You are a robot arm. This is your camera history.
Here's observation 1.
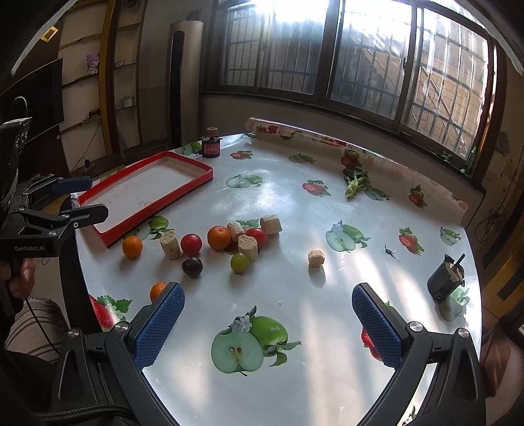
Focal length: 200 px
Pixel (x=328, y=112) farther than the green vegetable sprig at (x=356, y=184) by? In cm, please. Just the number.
75.1
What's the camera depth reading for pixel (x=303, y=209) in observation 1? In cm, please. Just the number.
41.4
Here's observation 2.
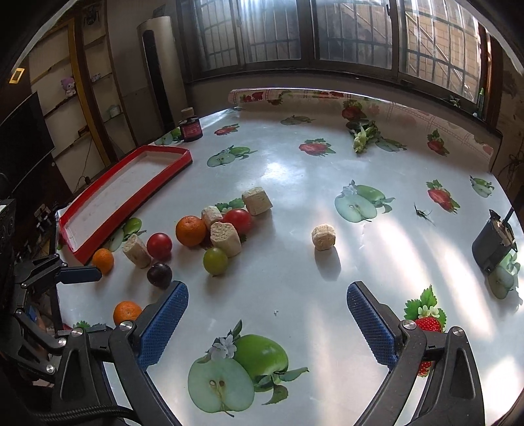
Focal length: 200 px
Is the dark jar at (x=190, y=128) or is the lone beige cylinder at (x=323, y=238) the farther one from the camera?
dark jar
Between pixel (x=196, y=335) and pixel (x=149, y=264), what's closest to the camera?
pixel (x=196, y=335)
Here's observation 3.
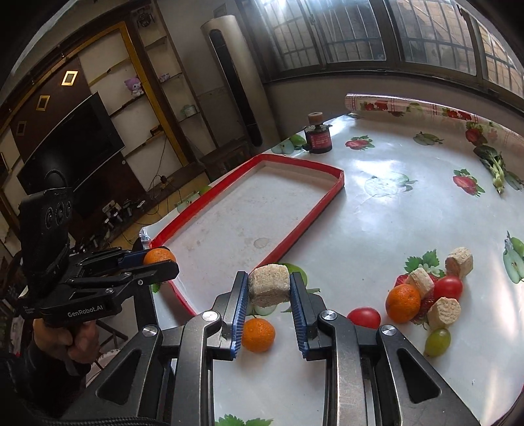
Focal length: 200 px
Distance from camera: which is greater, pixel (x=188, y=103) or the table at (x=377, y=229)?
pixel (x=188, y=103)
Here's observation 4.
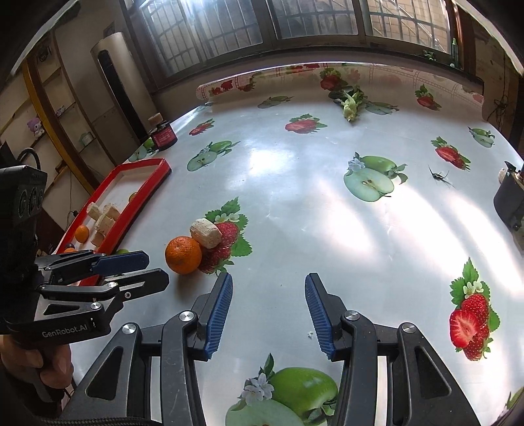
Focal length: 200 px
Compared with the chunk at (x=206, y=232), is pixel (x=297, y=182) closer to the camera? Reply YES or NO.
NO
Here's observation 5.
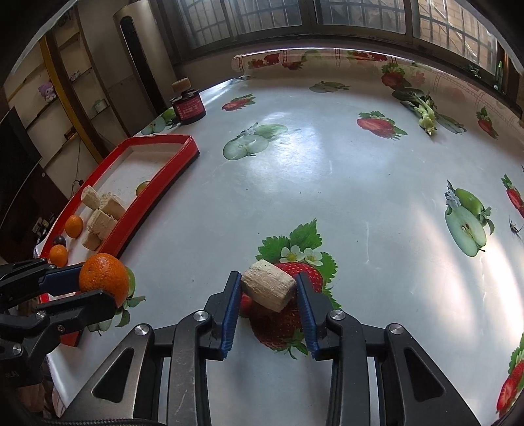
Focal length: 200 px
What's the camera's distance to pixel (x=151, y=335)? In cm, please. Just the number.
6.4
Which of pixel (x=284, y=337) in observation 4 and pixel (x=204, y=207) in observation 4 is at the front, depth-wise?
pixel (x=284, y=337) in observation 4
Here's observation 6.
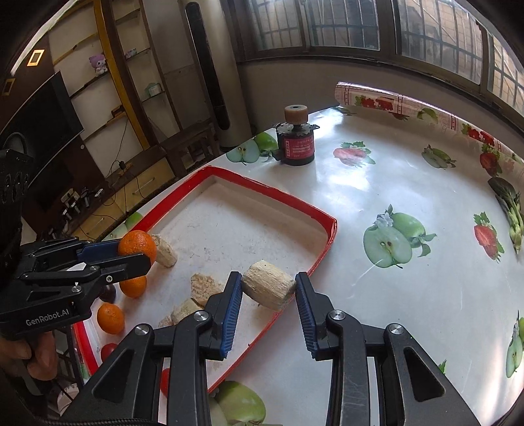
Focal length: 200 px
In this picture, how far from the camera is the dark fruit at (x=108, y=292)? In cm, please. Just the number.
18.3
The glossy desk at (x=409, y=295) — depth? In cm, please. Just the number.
15.1
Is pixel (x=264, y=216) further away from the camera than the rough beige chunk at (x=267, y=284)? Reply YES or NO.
YES
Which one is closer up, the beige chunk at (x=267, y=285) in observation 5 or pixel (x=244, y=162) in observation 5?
beige chunk at (x=267, y=285) in observation 5
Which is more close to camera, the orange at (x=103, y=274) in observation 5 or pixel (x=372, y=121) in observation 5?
orange at (x=103, y=274) in observation 5
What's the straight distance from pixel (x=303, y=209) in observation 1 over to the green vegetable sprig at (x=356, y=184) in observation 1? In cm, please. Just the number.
18.9
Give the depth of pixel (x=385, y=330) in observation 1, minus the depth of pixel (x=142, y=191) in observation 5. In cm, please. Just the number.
-11.1
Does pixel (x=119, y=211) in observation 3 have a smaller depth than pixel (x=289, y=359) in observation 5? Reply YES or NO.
NO
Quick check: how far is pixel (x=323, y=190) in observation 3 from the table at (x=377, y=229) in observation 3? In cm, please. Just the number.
11.7
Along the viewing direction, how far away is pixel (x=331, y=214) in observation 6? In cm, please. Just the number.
23.3
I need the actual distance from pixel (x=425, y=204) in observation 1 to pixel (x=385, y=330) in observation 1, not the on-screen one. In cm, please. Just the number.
66.0
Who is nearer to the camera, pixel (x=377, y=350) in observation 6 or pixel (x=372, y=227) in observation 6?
pixel (x=377, y=350) in observation 6
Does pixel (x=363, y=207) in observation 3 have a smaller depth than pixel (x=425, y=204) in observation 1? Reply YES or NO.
YES
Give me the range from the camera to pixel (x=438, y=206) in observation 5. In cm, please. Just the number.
14.0
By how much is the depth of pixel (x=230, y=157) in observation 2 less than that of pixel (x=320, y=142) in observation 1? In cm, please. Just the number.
22.8
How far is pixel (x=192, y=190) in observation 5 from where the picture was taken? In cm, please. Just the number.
20.8
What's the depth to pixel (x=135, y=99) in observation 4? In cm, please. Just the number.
132.4
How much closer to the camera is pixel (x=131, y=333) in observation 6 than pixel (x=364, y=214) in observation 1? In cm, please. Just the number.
37.2
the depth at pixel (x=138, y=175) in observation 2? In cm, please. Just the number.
38.3
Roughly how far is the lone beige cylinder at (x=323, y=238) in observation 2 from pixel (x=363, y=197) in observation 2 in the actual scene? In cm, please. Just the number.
11.5
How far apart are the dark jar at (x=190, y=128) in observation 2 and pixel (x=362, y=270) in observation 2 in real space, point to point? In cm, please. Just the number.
50.9
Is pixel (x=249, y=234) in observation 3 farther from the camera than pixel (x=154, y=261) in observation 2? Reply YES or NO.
YES
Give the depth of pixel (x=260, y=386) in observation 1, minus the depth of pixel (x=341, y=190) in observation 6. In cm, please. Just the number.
-9.3
